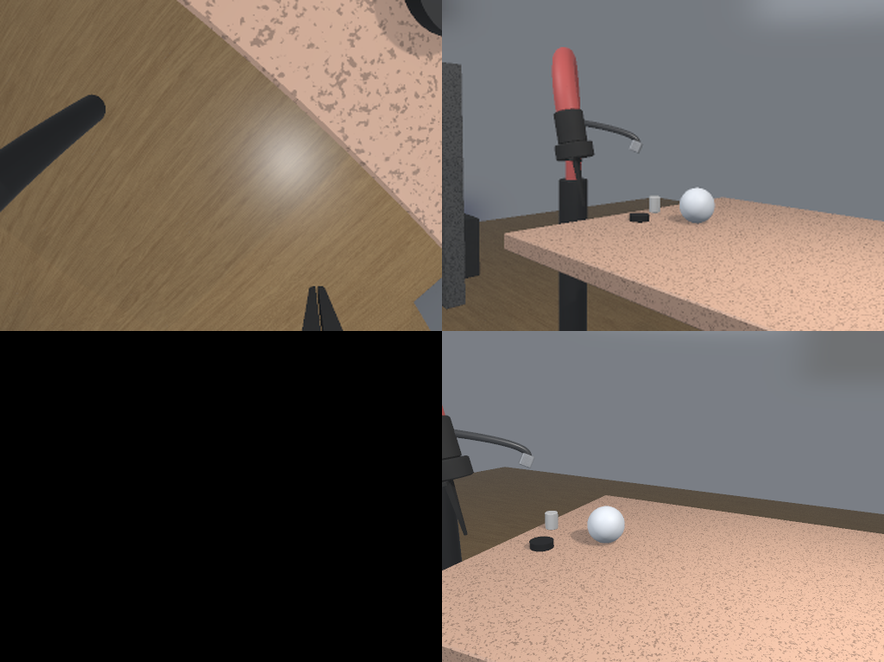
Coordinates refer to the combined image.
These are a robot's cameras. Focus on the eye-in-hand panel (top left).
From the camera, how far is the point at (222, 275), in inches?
Depth: 51.8 in.

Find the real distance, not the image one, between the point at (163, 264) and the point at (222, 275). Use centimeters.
I get 22.0 cm.

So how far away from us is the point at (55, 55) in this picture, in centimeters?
I'd say 103.3 cm.

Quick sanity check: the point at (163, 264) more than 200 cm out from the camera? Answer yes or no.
no

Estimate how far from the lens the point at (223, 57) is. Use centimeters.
It's 103.4 cm away.

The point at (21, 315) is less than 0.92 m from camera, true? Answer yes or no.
no

